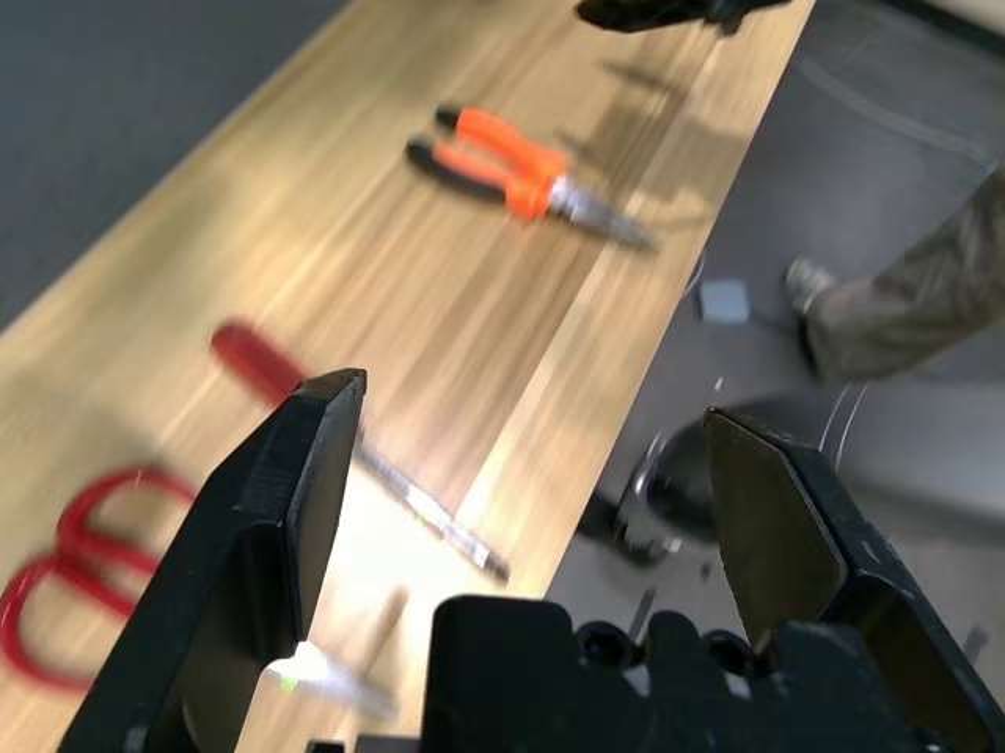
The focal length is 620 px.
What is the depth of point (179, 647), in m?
0.06
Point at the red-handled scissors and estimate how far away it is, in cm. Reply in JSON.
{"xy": [85, 548], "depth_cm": 26.1}
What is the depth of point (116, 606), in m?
0.26
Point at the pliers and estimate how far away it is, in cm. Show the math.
Pixel: (531, 184)
Edge pixels: (521, 217), (551, 151)
Span in pixels = √((551 - 521)² + (217 - 151)²) = 72 px
Physical span ≈ 4.3 cm
Depth = focal length · physical span / span in pixels = 620 · 4.3 / 72 = 37.0 cm
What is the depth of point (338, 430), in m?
0.11
